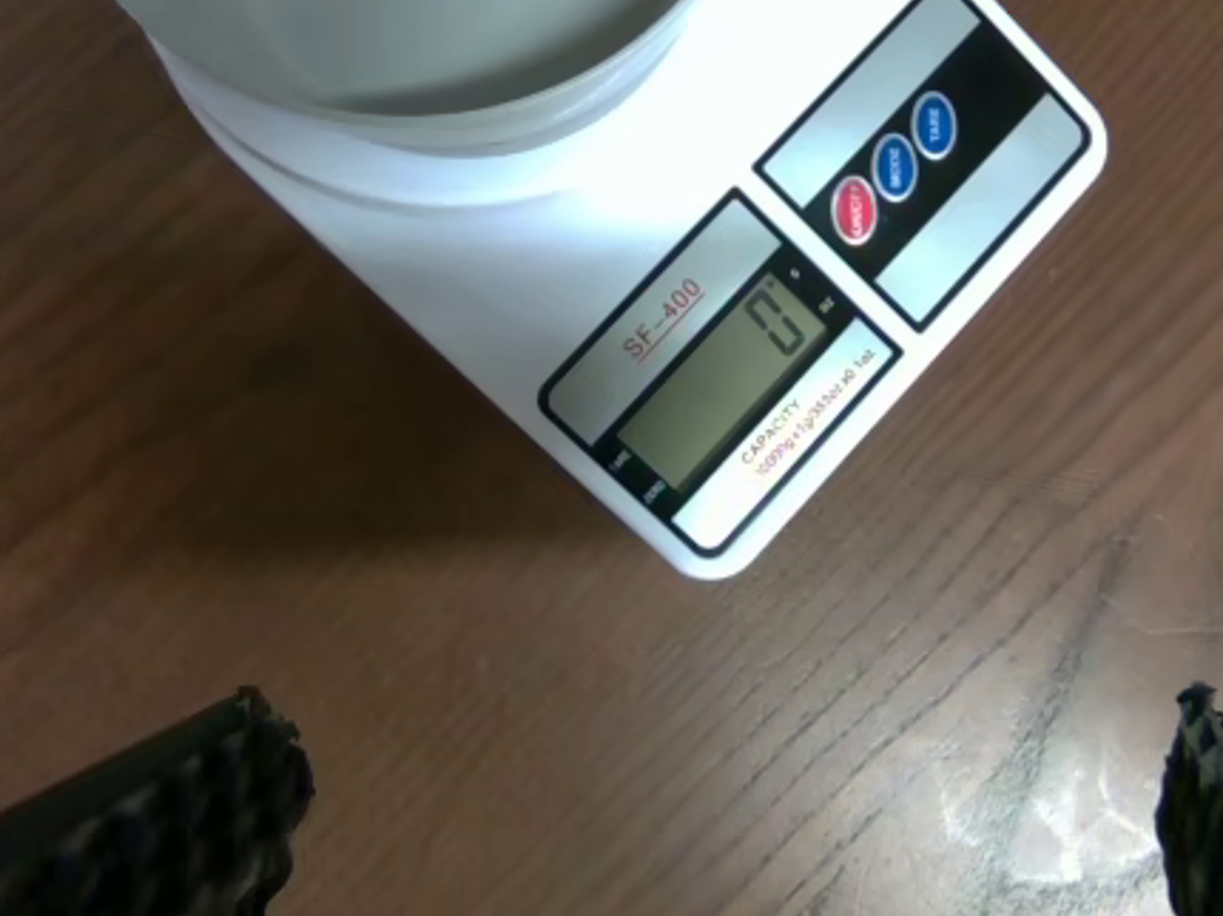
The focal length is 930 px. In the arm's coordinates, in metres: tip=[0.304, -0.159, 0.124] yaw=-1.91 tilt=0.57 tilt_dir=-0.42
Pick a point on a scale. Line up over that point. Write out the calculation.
Scale: at (692, 274)
Spot straight below the gripper: (707, 637)
Gap right in the picture: about -0.005 m
Gap up in the picture: about 0.084 m
Picture right, in the arm's axes = (cos(yaw), sin(yaw)) = (cos(-1.91), sin(-1.91)) = (-0.333, -0.943)
Picture up, in the arm's axes = (-sin(yaw), cos(yaw)) = (0.943, -0.333)
Move = gap right * picture right + gap up * picture up = -0.005 * (-0.333, -0.943) + 0.084 * (0.943, -0.333) = (0.081, -0.023) m
New position = tip + move = (0.304, -0.159) + (0.081, -0.023) = (0.385, -0.182) m
Distance to move = sqrt(0.081^2 + (-0.023)^2) = 0.084 m
Lined up before the move (within 0.02 m)? 0.084 >= 0.02, so no
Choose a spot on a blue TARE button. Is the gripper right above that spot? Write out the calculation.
Blue TARE button: at (934, 118)
Spot straight below the gripper: (707, 637)
Gap right in the picture: about 0.052 m
Gap up in the picture: about 0.124 m
Picture right, in the arm's axes = (cos(yaw), sin(yaw)) = (cos(-1.91), sin(-1.91)) = (-0.333, -0.943)
Picture up, in the arm's axes = (-sin(yaw), cos(yaw)) = (0.943, -0.333)
Move = gap right * picture right + gap up * picture up = 0.052 * (-0.333, -0.943) + 0.124 * (0.943, -0.333) = (0.100, -0.090) m
New position = tip + move = (0.304, -0.159) + (0.100, -0.090) = (0.404, -0.249) m
Distance to move = sqrt(0.100^2 + (-0.090)^2) = 0.135 m
Lined up (within 0.02 m)? 0.135 >= 0.02, so no
